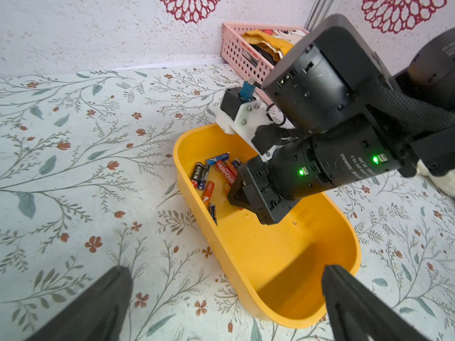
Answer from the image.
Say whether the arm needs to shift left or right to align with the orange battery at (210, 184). Left
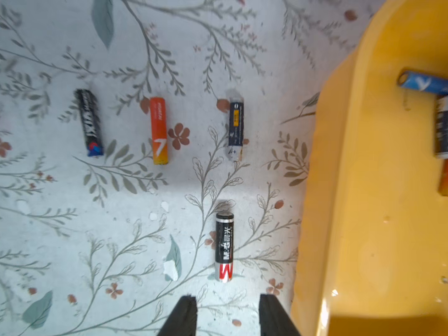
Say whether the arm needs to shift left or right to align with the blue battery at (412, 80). Right
